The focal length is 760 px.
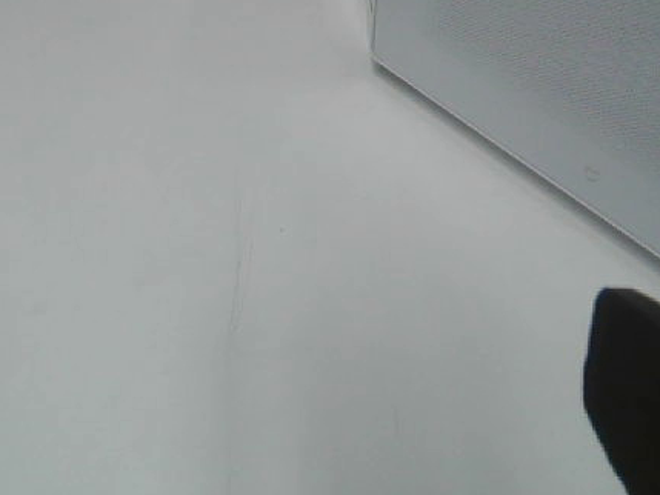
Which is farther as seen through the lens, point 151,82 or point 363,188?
point 151,82

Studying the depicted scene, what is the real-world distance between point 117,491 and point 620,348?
0.30 meters

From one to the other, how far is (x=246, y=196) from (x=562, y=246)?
0.19m

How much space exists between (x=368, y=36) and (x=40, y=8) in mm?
266

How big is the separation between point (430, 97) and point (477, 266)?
13.3 cm

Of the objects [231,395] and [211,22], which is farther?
[211,22]

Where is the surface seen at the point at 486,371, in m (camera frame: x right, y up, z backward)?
(0.079, -0.062, -0.399)

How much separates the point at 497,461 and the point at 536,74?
20.3 cm

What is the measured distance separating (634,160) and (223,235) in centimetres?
22.9

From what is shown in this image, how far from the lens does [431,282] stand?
16.93 inches

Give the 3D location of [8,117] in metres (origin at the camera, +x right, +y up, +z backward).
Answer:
(-0.224, 0.090, -0.514)

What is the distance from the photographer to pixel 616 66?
1.229ft

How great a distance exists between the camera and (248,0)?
58.5 centimetres

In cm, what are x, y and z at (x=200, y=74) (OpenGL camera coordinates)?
(-9.3, 12.5, -53.6)

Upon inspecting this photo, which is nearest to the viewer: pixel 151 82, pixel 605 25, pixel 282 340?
pixel 605 25

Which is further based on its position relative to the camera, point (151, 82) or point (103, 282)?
point (151, 82)

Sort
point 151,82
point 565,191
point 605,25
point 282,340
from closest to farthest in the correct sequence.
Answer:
point 605,25
point 282,340
point 565,191
point 151,82

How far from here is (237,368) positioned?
401mm

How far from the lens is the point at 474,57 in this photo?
1.475 ft

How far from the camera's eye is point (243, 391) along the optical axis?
0.39 m

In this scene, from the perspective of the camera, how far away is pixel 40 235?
454 millimetres

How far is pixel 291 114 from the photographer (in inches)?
20.06

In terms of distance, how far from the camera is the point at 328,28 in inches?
22.18
